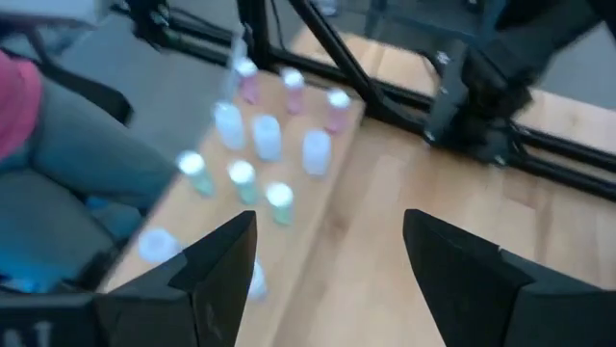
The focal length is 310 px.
Q: Tell me the distance from the camera to the point at (134,95). (in inches)
A: That's 67.2 in.
Q: Which one is closer up, the point at (141,108) or the point at (330,61)?
A: The point at (330,61) is closest.
Q: Estimate the camera's range to the point at (137,249). (in inches)
A: 14.3 in, roughly.
